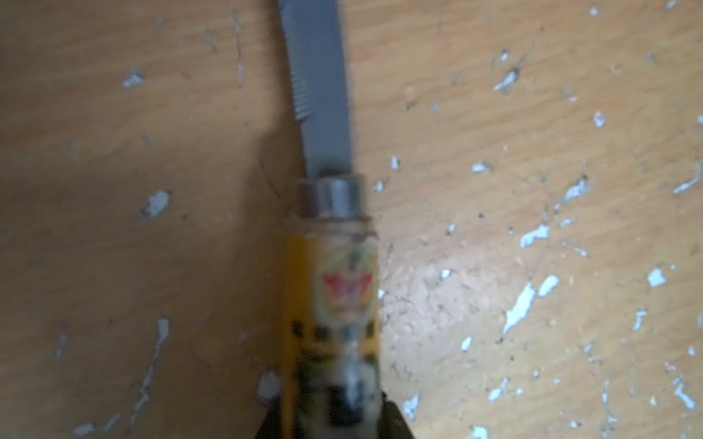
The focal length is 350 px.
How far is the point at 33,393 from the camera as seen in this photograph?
8.0 cm

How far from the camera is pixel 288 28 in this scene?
0.245ft

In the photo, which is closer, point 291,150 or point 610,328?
point 291,150

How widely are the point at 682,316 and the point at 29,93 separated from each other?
0.625ft

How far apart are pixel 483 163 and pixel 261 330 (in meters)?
0.071

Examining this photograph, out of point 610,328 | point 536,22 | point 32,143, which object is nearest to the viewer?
point 32,143

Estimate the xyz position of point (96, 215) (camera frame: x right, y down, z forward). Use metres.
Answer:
(-0.058, -0.001, 0.076)

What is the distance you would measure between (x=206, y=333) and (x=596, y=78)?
0.119 m

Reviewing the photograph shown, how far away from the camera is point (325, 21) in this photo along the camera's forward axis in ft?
0.246

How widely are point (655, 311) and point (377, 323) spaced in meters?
0.102

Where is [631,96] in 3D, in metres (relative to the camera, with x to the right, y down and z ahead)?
(0.076, -0.031, 0.102)

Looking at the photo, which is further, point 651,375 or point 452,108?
point 651,375

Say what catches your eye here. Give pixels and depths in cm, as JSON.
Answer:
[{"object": "small sickle", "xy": [328, 281], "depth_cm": 6.9}]

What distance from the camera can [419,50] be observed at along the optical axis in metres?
0.086

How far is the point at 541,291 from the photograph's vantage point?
4.27 inches

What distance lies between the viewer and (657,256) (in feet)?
0.380

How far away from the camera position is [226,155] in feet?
0.262

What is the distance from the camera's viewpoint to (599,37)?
0.096 metres
